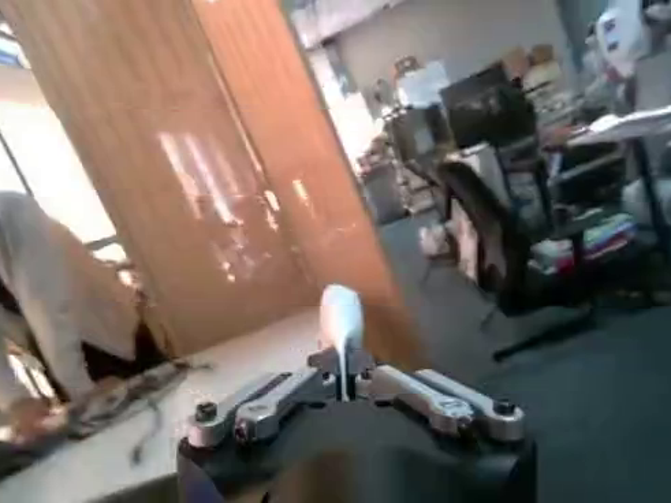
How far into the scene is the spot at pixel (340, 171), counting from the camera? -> It's 1011 millimeters away.
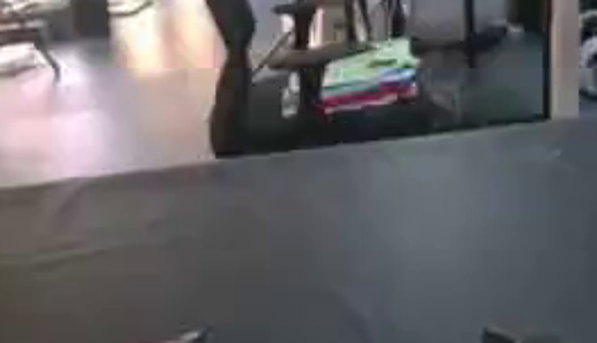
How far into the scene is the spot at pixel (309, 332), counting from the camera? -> It's 426 millimeters away.
